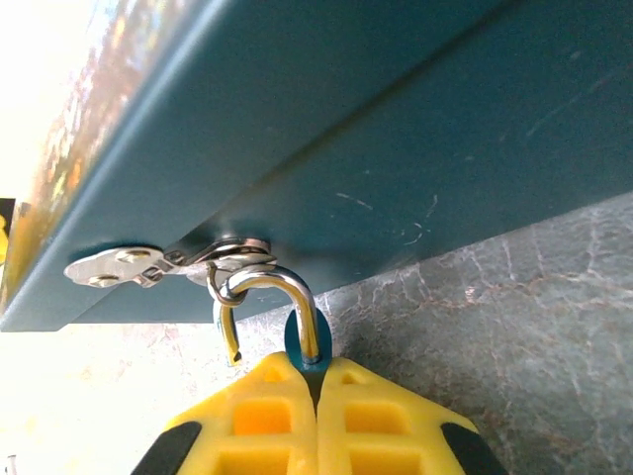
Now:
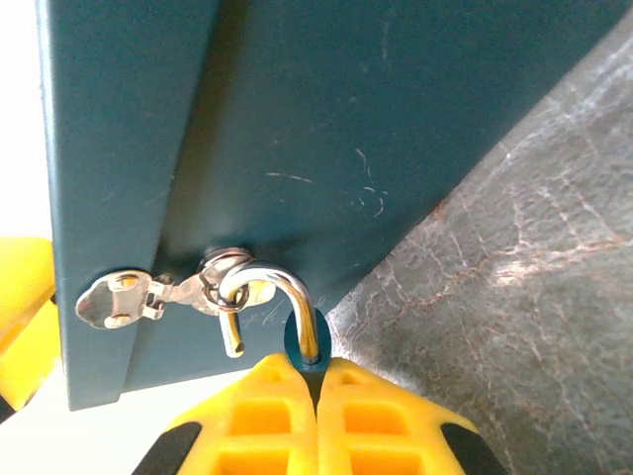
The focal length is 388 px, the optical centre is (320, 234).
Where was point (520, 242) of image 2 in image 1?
[589, 272]
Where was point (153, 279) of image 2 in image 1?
moved
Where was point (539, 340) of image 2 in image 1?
[583, 374]
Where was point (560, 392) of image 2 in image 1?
[593, 430]
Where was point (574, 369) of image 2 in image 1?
[617, 411]
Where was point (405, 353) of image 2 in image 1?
[411, 350]
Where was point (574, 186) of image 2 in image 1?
out of view
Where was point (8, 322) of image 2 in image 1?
out of view
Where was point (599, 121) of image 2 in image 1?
out of view
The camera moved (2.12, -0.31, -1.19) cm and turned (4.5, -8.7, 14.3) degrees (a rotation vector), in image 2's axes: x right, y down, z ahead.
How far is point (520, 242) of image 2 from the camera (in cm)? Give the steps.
Same point in image 1: (589, 272)
Lens distortion: small
With the camera's turn undone = (589, 272) rotated by (-4.5, 8.7, -14.3) degrees = (694, 225)
Shift in x = 694 - 520 = 174 px
Pixels from centre = 694 - 320 = 374 px
Depth = (focal length * move right - pixels from centre * move ahead) / shift = (388 * 2.12 - 374 * (-1.19)) / 174 = (822.56 - (-445.06)) / 174 = 1267.62 / 174 = 7.3 cm
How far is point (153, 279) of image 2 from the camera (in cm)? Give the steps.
Same point in image 1: it moved, so can't triangulate
Estimated depth ≈ 7.7 cm
